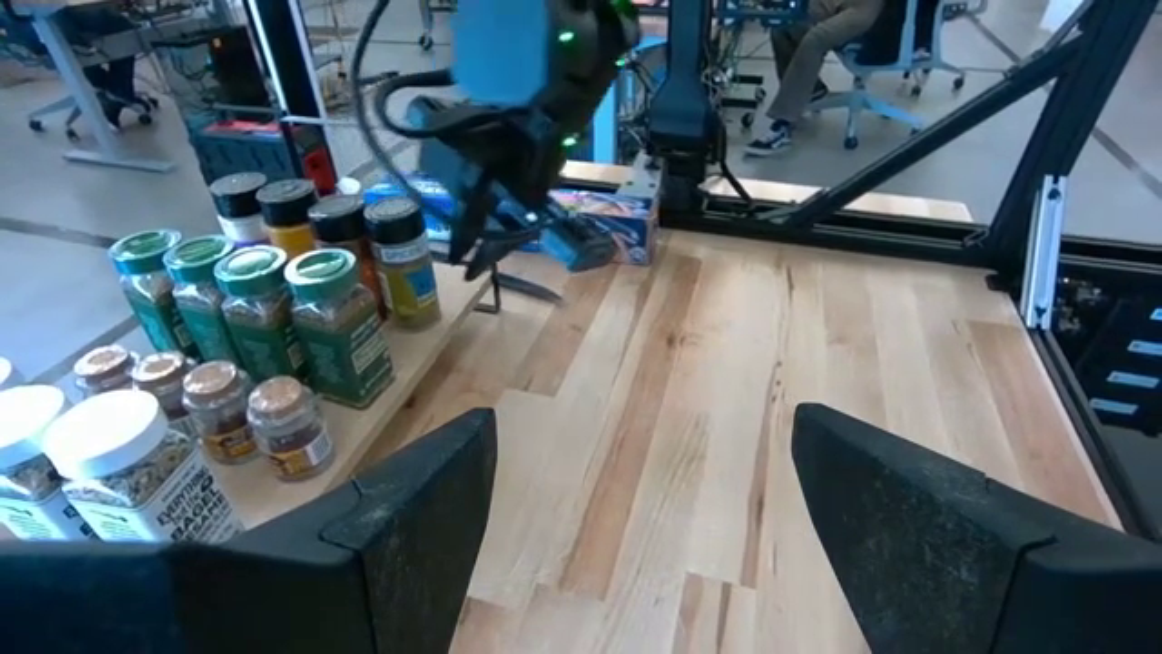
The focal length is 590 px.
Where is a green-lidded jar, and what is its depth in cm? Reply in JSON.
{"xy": [336, 307], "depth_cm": 37.7}
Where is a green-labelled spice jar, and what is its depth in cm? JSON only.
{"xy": [247, 271], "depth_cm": 37.2}
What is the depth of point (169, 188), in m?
2.997
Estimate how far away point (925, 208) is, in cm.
79.2
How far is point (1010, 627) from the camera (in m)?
0.058
